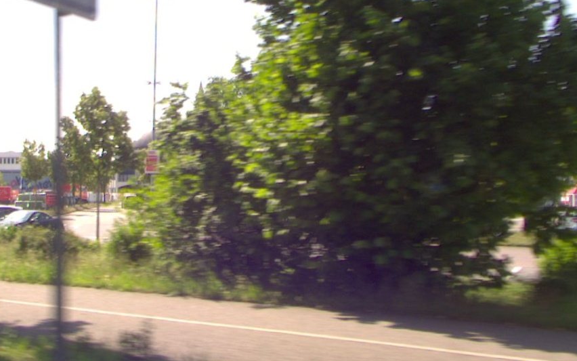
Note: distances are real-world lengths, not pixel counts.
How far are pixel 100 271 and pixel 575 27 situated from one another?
8.51 m

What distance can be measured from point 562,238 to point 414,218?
4.76 meters

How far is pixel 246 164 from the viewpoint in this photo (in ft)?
36.8

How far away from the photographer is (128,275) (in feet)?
37.2

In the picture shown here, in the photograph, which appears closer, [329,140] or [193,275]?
[329,140]

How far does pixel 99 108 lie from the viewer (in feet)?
74.6

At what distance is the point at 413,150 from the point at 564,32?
245 centimetres

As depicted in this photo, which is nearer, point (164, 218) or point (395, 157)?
point (395, 157)

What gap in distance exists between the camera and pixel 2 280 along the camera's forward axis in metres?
11.8

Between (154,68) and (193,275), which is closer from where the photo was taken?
(193,275)

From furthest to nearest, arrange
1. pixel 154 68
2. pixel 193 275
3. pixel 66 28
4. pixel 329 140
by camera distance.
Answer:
pixel 154 68, pixel 193 275, pixel 329 140, pixel 66 28

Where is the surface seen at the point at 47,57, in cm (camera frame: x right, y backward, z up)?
(-120, -319, 59)

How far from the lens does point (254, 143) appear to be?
10176mm

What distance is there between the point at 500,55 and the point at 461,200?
1.83 m

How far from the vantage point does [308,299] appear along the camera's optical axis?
975 centimetres

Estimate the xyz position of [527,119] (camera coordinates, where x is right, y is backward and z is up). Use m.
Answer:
(3.21, -9.81, 0.80)

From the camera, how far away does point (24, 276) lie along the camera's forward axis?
1168 cm

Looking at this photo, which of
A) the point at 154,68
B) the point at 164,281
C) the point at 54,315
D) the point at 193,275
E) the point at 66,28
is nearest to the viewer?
the point at 66,28

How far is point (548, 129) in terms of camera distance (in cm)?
930

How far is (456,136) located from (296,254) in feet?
10.3

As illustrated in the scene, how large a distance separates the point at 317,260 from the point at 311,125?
2.10 meters

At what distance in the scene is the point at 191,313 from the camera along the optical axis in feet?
28.4

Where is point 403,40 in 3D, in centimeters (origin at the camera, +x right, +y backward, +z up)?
(143, -890, 171)
